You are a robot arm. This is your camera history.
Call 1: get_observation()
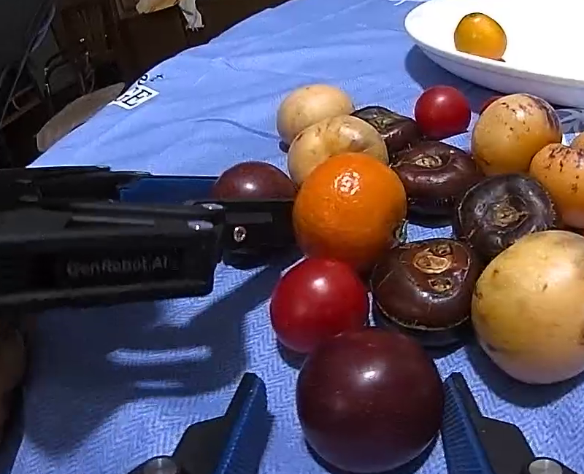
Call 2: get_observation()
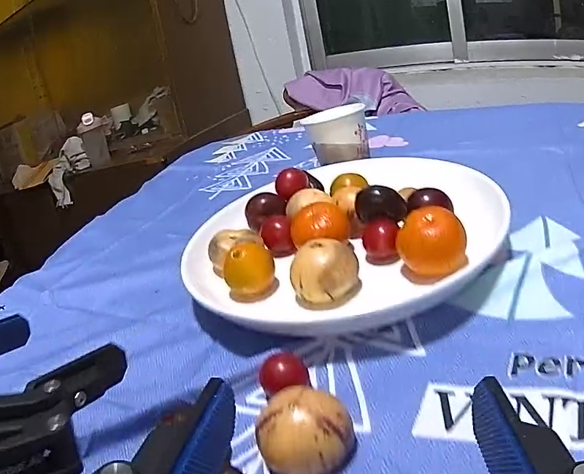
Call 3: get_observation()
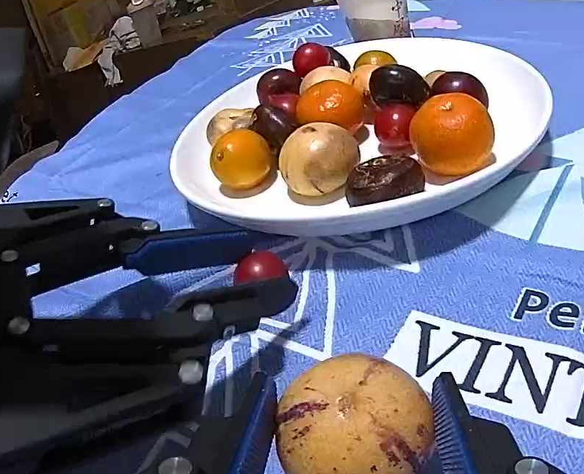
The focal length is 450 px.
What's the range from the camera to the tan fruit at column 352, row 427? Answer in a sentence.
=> The tan fruit at column 352, row 427 lies at roughly 9.9 cm from the camera.
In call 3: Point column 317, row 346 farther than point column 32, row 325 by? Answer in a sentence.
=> The camera's distance to point column 317, row 346 is greater than its distance to point column 32, row 325 by 7.2 cm.
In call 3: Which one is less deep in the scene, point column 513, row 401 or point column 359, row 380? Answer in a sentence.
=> In the comparison between point column 513, row 401 and point column 359, row 380, the closer to the camera is point column 359, row 380.
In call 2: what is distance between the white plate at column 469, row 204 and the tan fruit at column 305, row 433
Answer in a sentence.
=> A string stretched from the white plate at column 469, row 204 to the tan fruit at column 305, row 433 would measure 24.9 cm.
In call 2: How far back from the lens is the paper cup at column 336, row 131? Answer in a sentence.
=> The paper cup at column 336, row 131 lies at roughly 46.3 cm from the camera.
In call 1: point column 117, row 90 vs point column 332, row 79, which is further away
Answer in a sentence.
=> Comparing point column 117, row 90 with point column 332, row 79, the object at greater depth is point column 117, row 90.
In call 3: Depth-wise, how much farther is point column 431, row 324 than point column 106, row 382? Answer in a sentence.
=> From the viewpoint, point column 431, row 324 is farther than point column 106, row 382 by approximately 7.0 cm.
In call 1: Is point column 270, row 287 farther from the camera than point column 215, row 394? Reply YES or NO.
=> YES
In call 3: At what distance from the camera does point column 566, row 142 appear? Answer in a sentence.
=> Looking through the camera, point column 566, row 142 is about 25.4 cm away.
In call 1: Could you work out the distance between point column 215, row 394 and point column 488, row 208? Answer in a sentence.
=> The actual distance between point column 215, row 394 and point column 488, row 208 is close to 11.9 cm.
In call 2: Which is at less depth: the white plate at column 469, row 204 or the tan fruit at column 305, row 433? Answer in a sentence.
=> Checking the white plate at column 469, row 204 against the tan fruit at column 305, row 433, the one with less depth is the tan fruit.
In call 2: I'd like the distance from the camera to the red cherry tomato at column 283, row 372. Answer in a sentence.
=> The range from the camera to the red cherry tomato at column 283, row 372 is 22.8 cm.
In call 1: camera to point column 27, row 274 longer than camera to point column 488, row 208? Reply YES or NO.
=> NO
